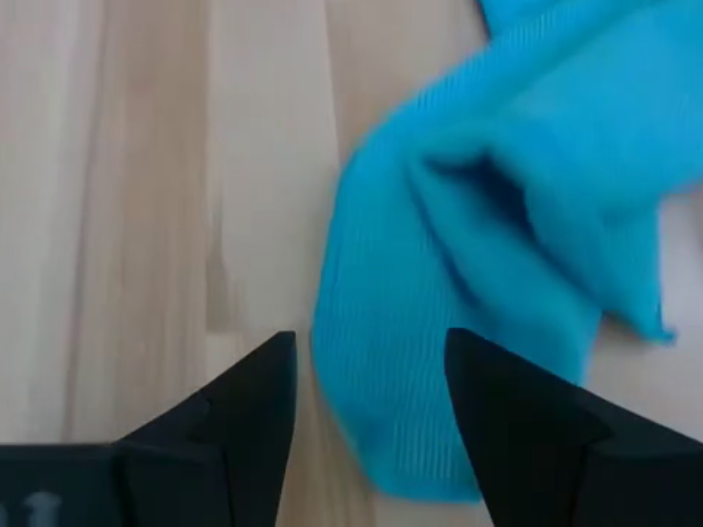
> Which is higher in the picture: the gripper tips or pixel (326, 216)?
pixel (326, 216)
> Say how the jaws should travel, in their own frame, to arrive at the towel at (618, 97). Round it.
0.08 m right; 0.06 m up; 0.06 m forward
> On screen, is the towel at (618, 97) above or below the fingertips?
above
